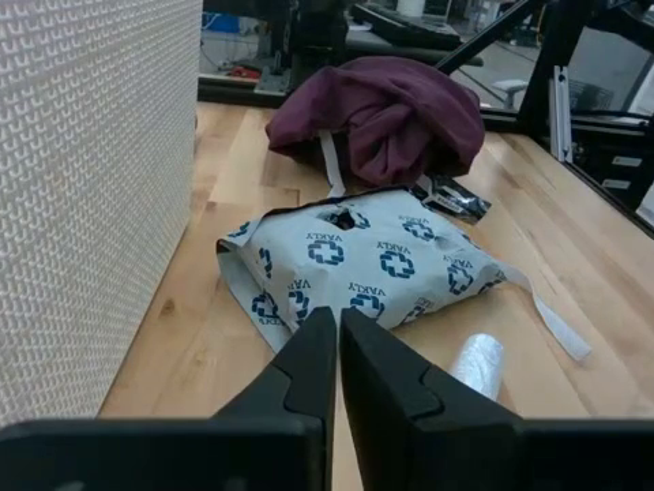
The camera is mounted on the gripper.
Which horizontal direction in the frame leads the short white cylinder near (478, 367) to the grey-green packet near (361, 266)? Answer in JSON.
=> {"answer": "left"}
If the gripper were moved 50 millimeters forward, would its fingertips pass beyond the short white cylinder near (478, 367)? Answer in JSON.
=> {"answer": false}
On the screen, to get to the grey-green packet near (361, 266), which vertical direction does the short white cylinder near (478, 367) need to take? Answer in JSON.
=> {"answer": "up"}
